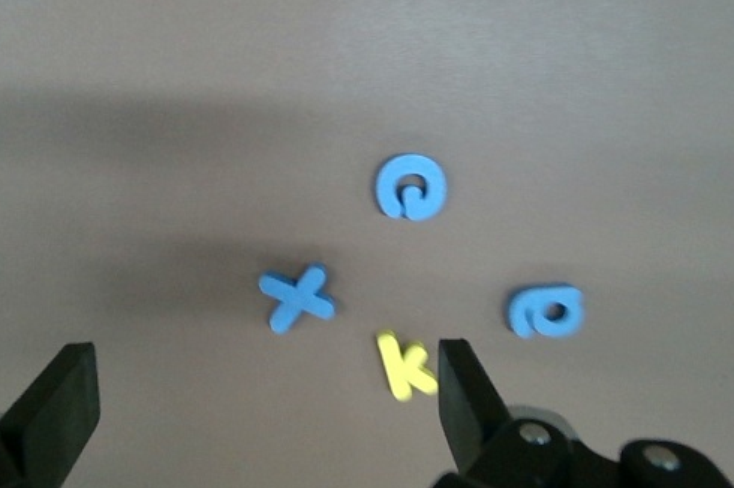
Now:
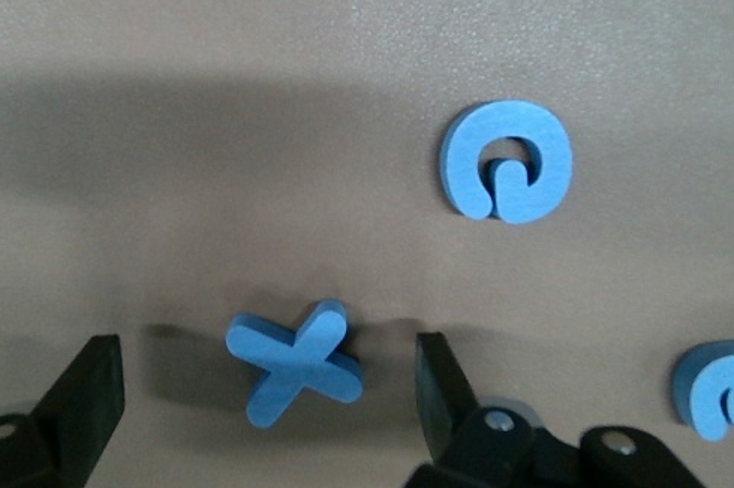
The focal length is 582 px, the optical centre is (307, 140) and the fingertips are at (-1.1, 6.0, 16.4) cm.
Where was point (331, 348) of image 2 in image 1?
[317, 288]
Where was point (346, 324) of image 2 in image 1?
[325, 274]
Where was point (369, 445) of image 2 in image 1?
[337, 341]
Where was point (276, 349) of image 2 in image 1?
[286, 289]
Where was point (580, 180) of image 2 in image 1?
[451, 196]
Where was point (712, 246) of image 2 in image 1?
[523, 232]
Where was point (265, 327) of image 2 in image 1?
[280, 277]
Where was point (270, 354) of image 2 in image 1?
[283, 292]
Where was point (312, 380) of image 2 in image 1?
[306, 306]
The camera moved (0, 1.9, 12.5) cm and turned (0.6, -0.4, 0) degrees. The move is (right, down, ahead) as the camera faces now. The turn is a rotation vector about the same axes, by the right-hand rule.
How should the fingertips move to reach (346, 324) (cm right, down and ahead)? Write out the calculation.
Same point in image 1: (325, 274)
Lens distortion: small
With the camera's turn undone = (325, 274) rotated by (-0.6, 0.4, 0) degrees = (329, 280)
Disparity in y = 280 − 324 = -44 px
Pixels from centre = 280 − 140 = 140 px
Depth = (focal length × move down − pixels from centre × move ahead) / disparity = (582 × 1.9 − 140 × 12.5) / (-44) = (1105.8 − 1750) / (-44) = -644.2 / (-44) = 14.6 cm
Right of the camera = (x − centre x) × depth / focal length = (346 − 307) × 14.6 / 582 = 1.0 cm
Down from the camera = (y − centre y) × depth / focal length = (324 − 140) × 14.6 / 582 = 4.6 cm
Offset = (right, down, depth) − fingertips = (1.0, 4.6, 14.6) − (-1.1, 6.0, 16.4) = (2.1, -1.4, -1.8) cm
Would closing now pinch that exact spot? maybe
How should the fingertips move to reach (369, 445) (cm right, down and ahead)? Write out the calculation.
Same point in image 1: (337, 341)
Lens distortion: small
With the camera's turn undone = (337, 341) rotated by (-0.6, 0.4, 0) degrees = (341, 348)
Disparity in y = 348 − 445 = -97 px
Pixels from centre = 348 − 140 = 208 px
Depth = (focal length × move down − pixels from centre × move ahead) / disparity = (582 × 1.9 − 208 × 12.5) / (-97) = (1105.8 − 2600) / (-97) = -1494.2 / (-97) = 15.4 cm
Right of the camera = (x − centre x) × depth / focal length = (369 − 307) × 15.4 / 582 = 1.6 cm
Down from the camera = (y − centre y) × depth / focal length = (445 − 140) × 15.4 / 582 = 8.1 cm
Offset = (right, down, depth) − fingertips = (1.6, 8.1, 15.4) − (-1.1, 6.0, 16.4) = (2.7, 2.1, -1.0) cm
Would closing now pinch that exact spot? no
